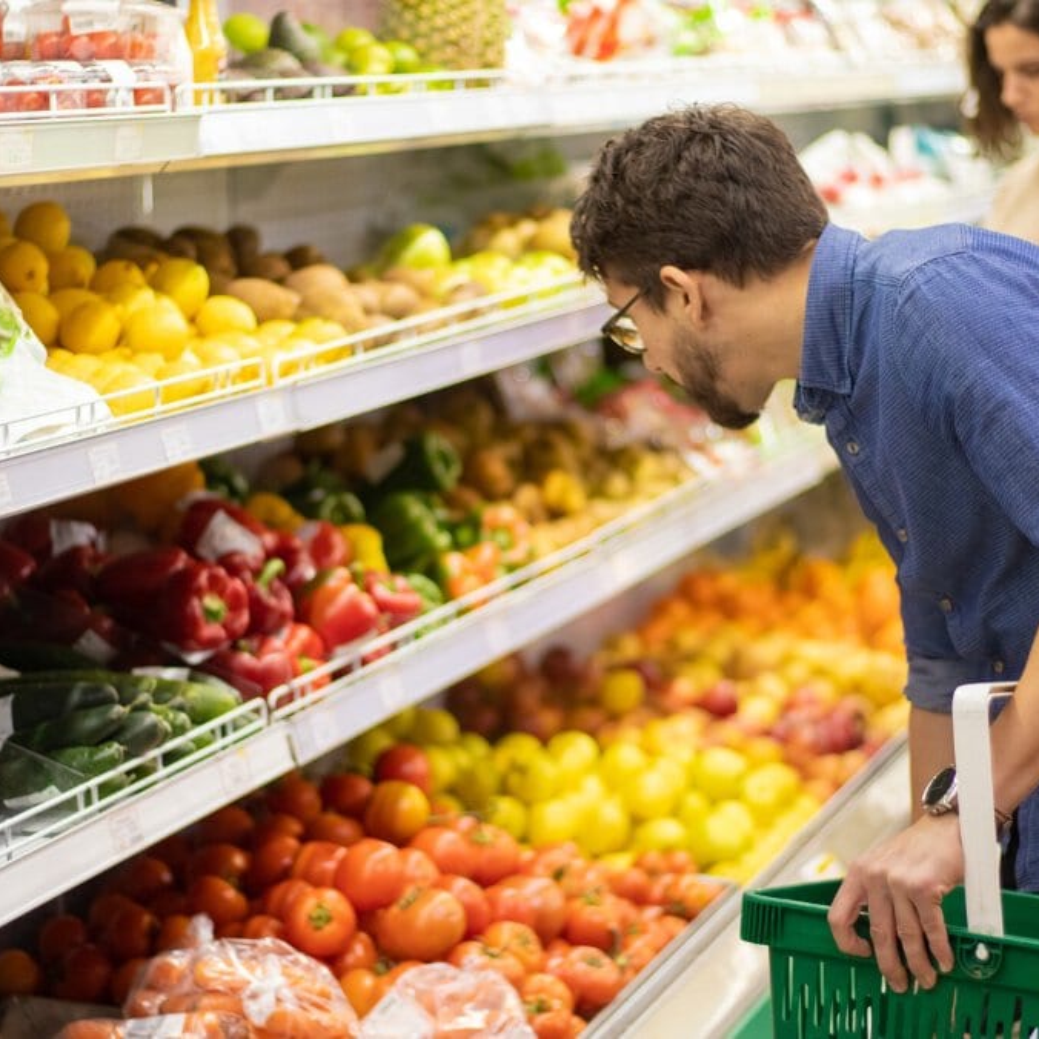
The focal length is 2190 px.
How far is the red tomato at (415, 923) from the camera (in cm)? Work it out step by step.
Edge pixels: (374, 923), (467, 923)
Actual size ≈ 14.5 cm
Apparent size = 467 - 374 = 93 px
Distance from the camera = focal length × actual size / apparent size = 2190 × 14.5 / 93 = 341.5 cm
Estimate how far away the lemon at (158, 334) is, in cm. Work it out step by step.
Edge pixels: (124, 332), (191, 332)
Actual size ≈ 9.6 cm
Apparent size = 191 - 124 = 67 px
Distance from the camera = focal length × actual size / apparent size = 2190 × 9.6 / 67 = 313.8 cm
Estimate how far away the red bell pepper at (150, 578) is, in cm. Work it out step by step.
Edge pixels: (94, 583), (195, 561)
Actual size ≈ 15.1 cm
Apparent size = √((195 - 94)² + (583 - 561)²) = 103 px
Distance from the camera = focal length × actual size / apparent size = 2190 × 15.1 / 103 = 321.1 cm
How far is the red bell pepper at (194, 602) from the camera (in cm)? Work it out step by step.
Edge pixels: (150, 607), (250, 607)
Actual size ≈ 14.4 cm
Apparent size = 250 - 150 = 100 px
Distance from the camera = focal length × actual size / apparent size = 2190 × 14.4 / 100 = 315.4 cm
